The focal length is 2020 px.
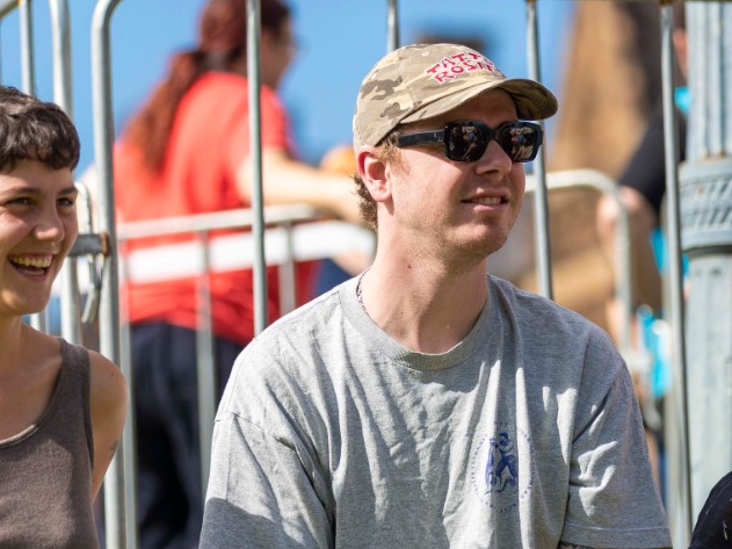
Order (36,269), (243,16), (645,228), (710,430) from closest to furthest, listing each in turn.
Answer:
(36,269), (710,430), (243,16), (645,228)

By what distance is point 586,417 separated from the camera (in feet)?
11.9

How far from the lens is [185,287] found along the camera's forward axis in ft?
20.1

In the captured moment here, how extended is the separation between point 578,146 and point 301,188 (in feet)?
114

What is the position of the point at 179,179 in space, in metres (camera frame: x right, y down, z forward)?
(-0.56, -0.29, 6.05)

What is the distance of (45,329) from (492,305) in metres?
1.28

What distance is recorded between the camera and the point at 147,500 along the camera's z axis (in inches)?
232

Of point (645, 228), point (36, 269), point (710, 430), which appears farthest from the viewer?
point (645, 228)

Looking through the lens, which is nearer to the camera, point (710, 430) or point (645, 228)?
point (710, 430)

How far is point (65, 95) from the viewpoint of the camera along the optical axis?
14.1ft

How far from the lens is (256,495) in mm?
3499

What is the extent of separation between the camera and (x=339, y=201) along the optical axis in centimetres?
520

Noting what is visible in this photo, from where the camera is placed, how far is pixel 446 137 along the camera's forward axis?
354cm

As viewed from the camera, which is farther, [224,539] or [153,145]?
[153,145]

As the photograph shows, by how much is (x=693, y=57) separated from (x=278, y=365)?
167 centimetres

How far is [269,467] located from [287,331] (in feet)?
0.88

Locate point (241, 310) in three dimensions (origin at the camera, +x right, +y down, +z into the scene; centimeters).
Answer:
(-37, 11, 597)

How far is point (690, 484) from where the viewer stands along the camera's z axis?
15.0 ft

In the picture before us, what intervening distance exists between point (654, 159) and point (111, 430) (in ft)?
10.2

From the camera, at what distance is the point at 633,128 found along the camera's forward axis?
126 feet

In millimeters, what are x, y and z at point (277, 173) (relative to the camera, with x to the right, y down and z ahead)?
(-235, -269, 5375)

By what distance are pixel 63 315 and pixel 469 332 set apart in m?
1.28

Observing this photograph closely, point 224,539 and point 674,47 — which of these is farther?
point 674,47
